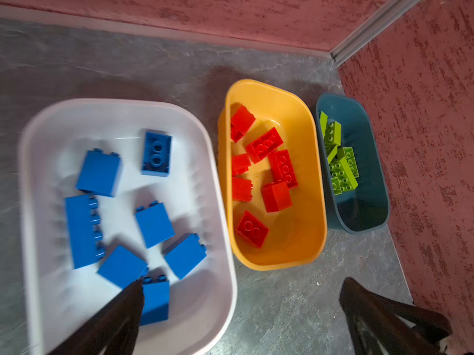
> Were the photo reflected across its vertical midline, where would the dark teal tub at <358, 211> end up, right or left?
left
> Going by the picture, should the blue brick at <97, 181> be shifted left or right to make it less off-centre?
right
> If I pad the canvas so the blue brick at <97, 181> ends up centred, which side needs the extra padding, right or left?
left
